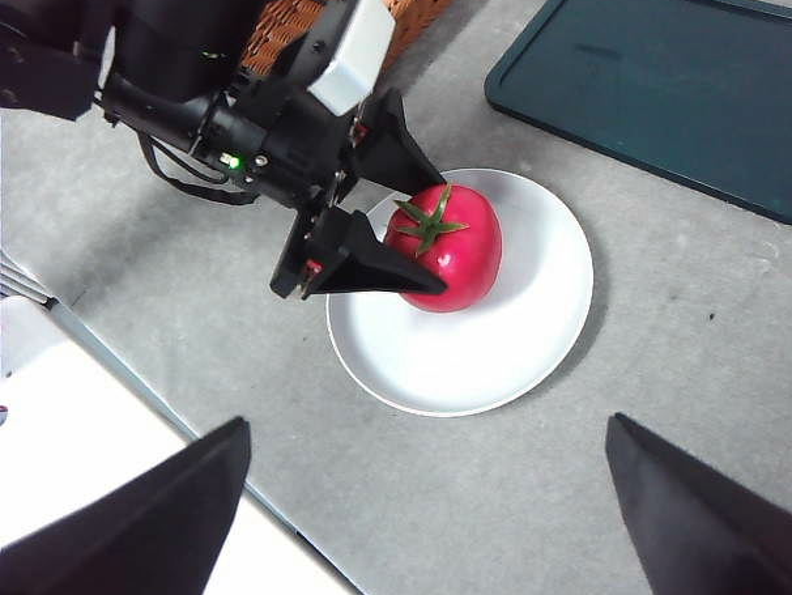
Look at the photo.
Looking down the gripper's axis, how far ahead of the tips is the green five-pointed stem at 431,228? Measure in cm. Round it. Around 23 centimetres.
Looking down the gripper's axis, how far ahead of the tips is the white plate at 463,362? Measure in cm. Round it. Around 24 centimetres.
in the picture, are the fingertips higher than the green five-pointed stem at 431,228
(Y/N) N.
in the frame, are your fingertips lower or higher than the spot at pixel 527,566 Higher.
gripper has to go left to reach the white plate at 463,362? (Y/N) N.
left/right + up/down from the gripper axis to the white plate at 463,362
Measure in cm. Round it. Right by 2 centimetres and down by 11 centimetres.
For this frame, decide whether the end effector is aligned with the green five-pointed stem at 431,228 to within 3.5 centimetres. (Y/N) Y.
